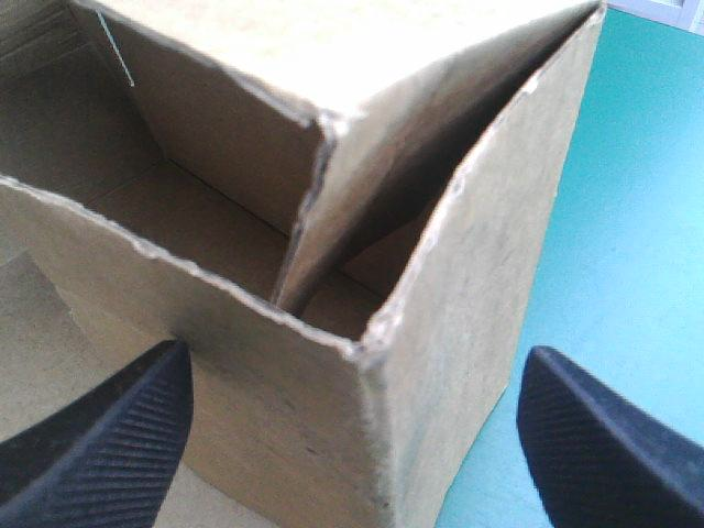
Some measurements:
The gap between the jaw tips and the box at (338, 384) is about 3.4 cm.
